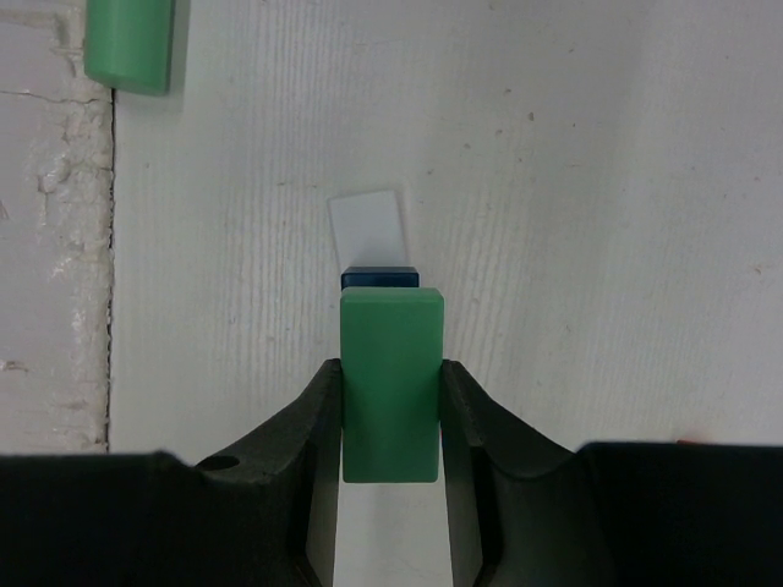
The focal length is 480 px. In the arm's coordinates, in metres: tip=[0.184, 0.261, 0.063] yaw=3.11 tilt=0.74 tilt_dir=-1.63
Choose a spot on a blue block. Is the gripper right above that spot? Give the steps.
Blue block: pixel (357, 275)
Spot straight below the gripper: (396, 359)
Gap right in the image ≈ -0.015 m
Gap up in the image ≈ 0.023 m
Image right, in the arm's axes = (cos(yaw), sin(yaw)) = (cos(3.11), sin(3.11)) = (-1.000, 0.032)
Image up, in the arm's axes = (-sin(yaw), cos(yaw)) = (-0.032, -1.000)
Move = gap right × image right + gap up × image up = -0.015 × (-1.000, 0.032) + 0.023 × (-0.032, -1.000) = (0.014, -0.023) m
New position = tip + move = (0.184, 0.261) + (0.014, -0.023) = (0.198, 0.238) m
Length of the move = √(0.014² + (-0.023)²) = 0.027 m
Lined up (within 0.02 m)? 0.027 ≥ 0.02, so no
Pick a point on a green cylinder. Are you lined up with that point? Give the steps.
Green cylinder: pixel (129, 31)
Spot straight below the gripper: (396, 359)
Gap right in the image ≈ -0.102 m
Gap up in the image ≈ 0.116 m
Image right, in the arm's axes = (cos(yaw), sin(yaw)) = (cos(3.11), sin(3.11)) = (-1.000, 0.032)
Image up, in the arm's axes = (-sin(yaw), cos(yaw)) = (-0.032, -1.000)
Move = gap right × image right + gap up × image up = -0.102 × (-1.000, 0.032) + 0.116 × (-0.032, -1.000) = (0.098, -0.119) m
New position = tip + move = (0.184, 0.261) + (0.098, -0.119) = (0.282, 0.142) m
Length of the move = √(0.098² + (-0.119)²) = 0.154 m
Lined up (within 0.02 m)? 0.154 ≥ 0.02, so no
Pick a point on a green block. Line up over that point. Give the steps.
Green block: pixel (389, 324)
Spot straight below the gripper: (396, 359)
Gap right in the image ≈ -0.002 m
Gap up in the image ≈ 0.014 m
Image right, in the arm's axes = (cos(yaw), sin(yaw)) = (cos(3.11), sin(3.11)) = (-1.000, 0.032)
Image up, in the arm's axes = (-sin(yaw), cos(yaw)) = (-0.032, -1.000)
Move = gap right × image right + gap up × image up = -0.002 × (-1.000, 0.032) + 0.014 × (-0.032, -1.000) = (0.002, -0.014) m
New position = tip + move = (0.184, 0.261) + (0.002, -0.014) = (0.186, 0.247) m
Length of the move = √(0.002² + (-0.014)²) = 0.014 m
Lined up to begin with (within 0.02 m)? 0.014 < 0.02, so yes
